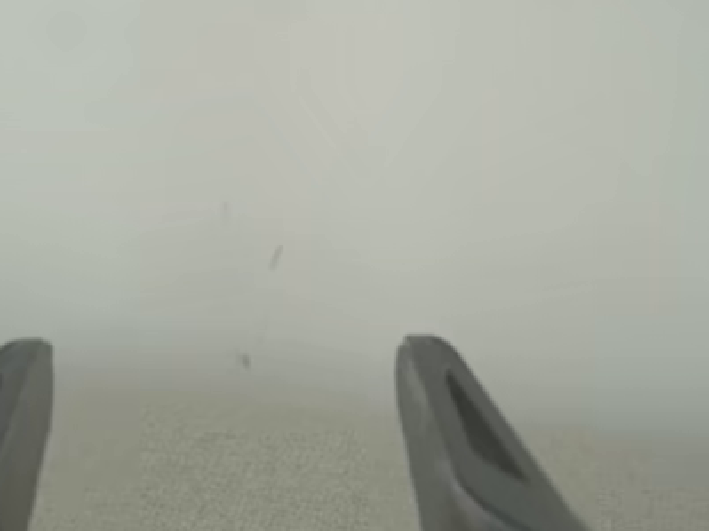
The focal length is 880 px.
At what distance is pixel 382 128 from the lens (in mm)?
502

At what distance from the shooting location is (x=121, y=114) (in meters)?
0.523

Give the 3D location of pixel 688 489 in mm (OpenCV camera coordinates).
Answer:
(139, 94, 383)

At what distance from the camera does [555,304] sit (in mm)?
544

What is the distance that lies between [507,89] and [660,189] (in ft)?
0.328

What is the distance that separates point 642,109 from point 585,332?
0.144 meters

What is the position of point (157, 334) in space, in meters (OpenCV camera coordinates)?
(-0.139, 0.050, 0.608)

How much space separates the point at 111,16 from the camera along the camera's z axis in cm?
49.1

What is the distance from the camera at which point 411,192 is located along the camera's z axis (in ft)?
1.710

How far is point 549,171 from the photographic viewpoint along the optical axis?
0.501m

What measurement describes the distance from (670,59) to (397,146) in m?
0.146

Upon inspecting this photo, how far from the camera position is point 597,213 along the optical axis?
1.671 feet

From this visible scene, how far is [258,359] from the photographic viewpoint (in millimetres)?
604

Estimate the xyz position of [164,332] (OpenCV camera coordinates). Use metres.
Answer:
(-0.133, 0.048, 0.605)

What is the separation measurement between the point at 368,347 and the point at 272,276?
7.9cm

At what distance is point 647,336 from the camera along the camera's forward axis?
545 mm
